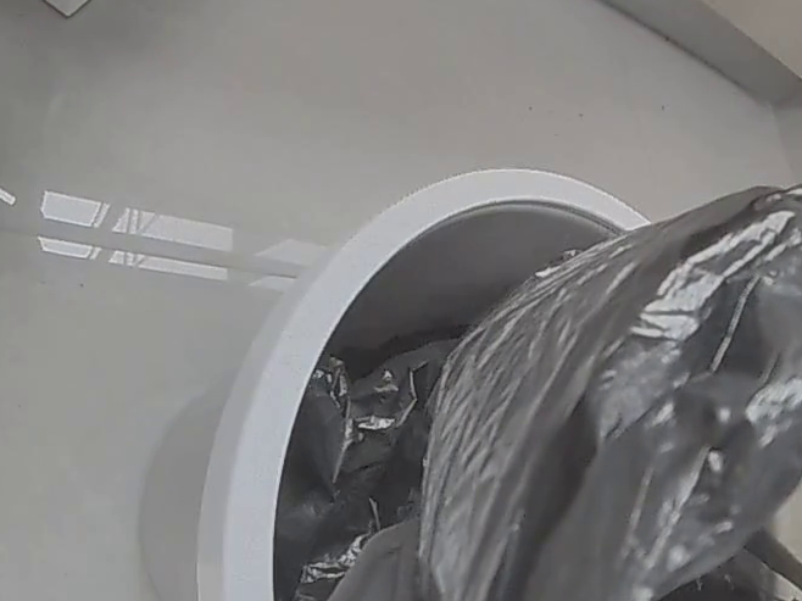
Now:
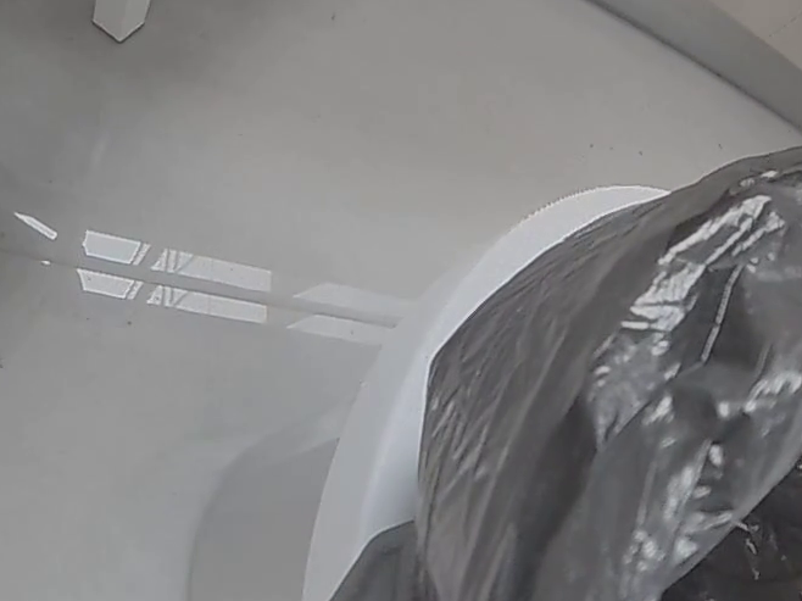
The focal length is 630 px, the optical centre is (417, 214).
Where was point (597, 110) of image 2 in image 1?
[539, 73]
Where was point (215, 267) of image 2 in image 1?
[162, 230]
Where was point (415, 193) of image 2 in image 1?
[354, 156]
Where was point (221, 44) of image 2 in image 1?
[167, 15]
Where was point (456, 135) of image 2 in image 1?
[396, 100]
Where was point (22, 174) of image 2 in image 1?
out of view
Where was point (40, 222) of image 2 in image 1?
out of view
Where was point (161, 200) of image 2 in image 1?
[111, 168]
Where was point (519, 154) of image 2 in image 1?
[459, 116]
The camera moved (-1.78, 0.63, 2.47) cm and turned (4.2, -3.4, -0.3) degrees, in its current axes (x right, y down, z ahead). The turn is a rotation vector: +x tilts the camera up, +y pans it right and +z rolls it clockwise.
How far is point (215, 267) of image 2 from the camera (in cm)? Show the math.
Same point in image 1: (162, 230)
Lens distortion: too large to triangulate
Estimated depth ≈ 35.6 cm
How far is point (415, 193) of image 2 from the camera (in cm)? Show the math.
Same point in image 1: (354, 156)
Lens distortion: small
Without the rotation = (354, 156) rotated by (-4.2, 3.4, 0.3) degrees = (392, 202)
Disparity in x = 392 - 415 = -23 px
Pixels from centre = 392 - 417 = -25 px
Depth = (focal length · move right - pixels from centre · move ahead) / disparity = (630 · (-1.78) - (-25) · 2.47) / (-23) = (-1121.4 - (-61.75)) / (-23) = -1059.65 / (-23) = 46.1 cm
